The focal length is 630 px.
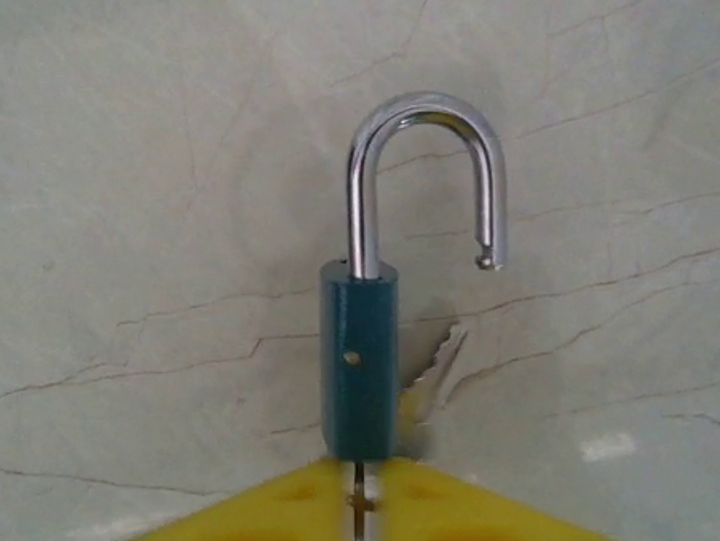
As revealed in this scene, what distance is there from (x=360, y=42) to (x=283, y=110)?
16 millimetres

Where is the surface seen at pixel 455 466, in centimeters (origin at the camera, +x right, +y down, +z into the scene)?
(1.7, 3.5, 11.3)

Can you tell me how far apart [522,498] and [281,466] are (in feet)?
0.144

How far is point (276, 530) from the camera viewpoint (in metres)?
0.072

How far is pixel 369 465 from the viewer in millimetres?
90

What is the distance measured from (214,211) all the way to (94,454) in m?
0.052

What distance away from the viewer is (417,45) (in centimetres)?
9.8

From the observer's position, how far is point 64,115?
104 millimetres

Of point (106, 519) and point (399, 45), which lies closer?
point (399, 45)

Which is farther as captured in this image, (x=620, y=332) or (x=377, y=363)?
(x=620, y=332)

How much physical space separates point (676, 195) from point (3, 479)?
13.1 centimetres

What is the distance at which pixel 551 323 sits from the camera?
0.348ft

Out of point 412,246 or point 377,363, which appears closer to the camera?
point 377,363

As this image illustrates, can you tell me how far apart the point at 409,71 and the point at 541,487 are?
0.249 ft

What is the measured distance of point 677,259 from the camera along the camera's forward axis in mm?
103

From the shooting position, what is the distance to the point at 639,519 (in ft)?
0.370

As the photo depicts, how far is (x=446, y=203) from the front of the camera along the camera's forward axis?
0.338ft

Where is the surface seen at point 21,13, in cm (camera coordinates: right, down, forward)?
(-5.6, -4.2, 10.1)

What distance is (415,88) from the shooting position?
0.327 feet

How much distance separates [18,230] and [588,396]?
0.103 meters

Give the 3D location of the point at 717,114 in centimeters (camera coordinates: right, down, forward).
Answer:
(5.6, -2.5, 9.7)
